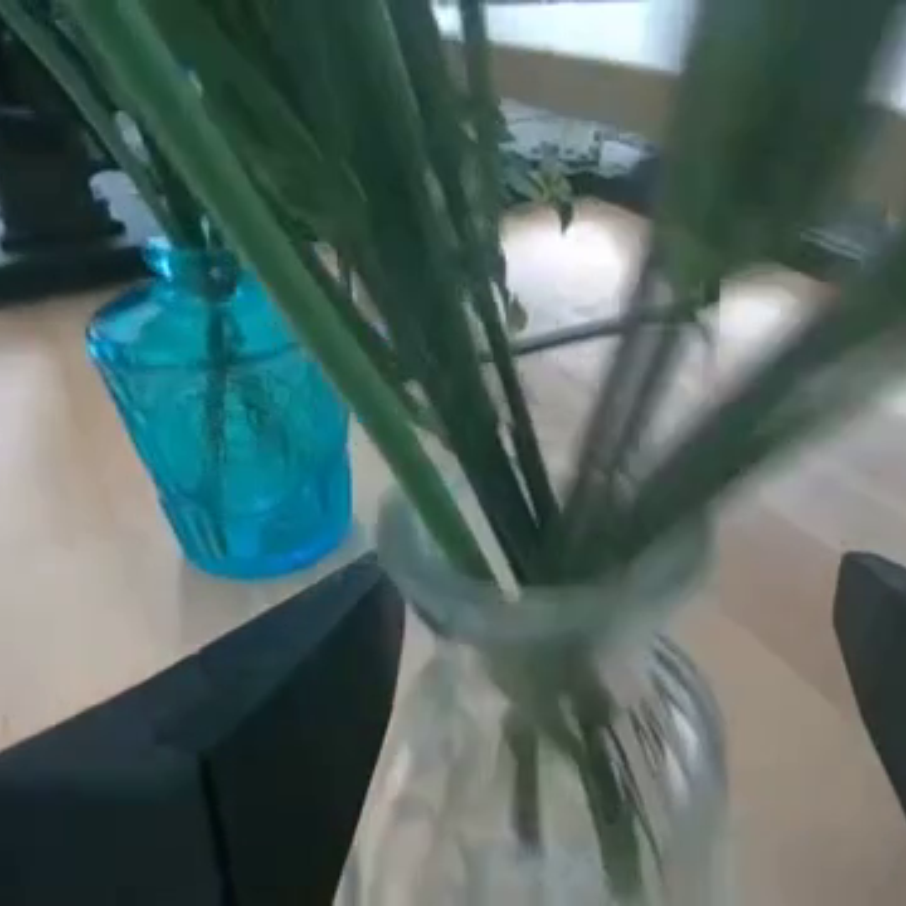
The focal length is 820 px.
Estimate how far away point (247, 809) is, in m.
0.06
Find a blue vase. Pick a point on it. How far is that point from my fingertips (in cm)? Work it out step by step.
Where the fingertips would meet: at (635, 585), depth ≈ 10.9 cm
Blue vase: at (232, 411), depth ≈ 22.4 cm
Forward = object depth - fingertip depth = 22.4 - 10.9 = 11.5 cm
Right of the fingertips ≈ -9.9 cm
Down from the fingertips ≈ -2.8 cm
Total distance = sqrt(forward^2 + right^2 + down^2) = sqrt(11.5^2 + (-9.9)^2 + (-2.8)^2) = 15.4 cm
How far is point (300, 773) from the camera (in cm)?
7.0
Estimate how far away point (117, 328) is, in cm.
22.0
